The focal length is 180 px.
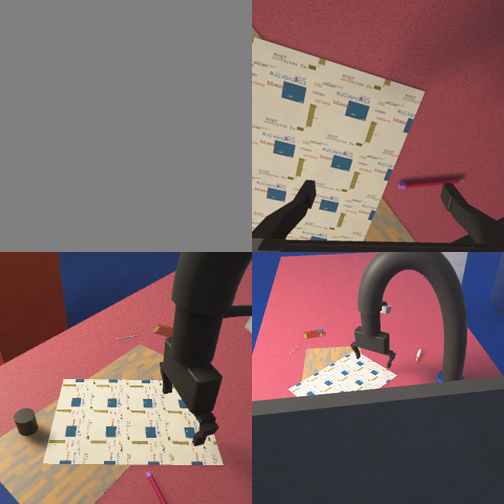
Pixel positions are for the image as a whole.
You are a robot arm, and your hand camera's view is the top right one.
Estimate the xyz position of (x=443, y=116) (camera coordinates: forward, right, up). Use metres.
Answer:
(0.220, 0.078, 0.011)

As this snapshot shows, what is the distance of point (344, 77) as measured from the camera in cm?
19.4

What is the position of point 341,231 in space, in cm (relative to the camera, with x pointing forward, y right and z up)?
(27.1, -5.4, -15.9)

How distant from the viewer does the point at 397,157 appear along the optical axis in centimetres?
23.4

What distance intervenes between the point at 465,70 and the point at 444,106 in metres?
0.044

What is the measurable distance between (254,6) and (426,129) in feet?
0.720

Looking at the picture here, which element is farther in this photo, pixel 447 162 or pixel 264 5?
pixel 447 162

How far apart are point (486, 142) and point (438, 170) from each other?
7.0 cm

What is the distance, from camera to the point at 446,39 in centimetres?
19.1

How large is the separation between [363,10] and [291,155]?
0.182m

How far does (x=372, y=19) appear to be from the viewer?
178 mm

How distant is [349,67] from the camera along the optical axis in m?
0.192

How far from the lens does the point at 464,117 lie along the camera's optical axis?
223 mm

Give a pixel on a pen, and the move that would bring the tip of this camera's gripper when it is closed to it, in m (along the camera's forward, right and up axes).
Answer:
(429,182), offset (0.097, 0.068, -0.024)

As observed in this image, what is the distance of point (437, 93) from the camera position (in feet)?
0.688

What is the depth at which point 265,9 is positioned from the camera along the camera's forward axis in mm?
168
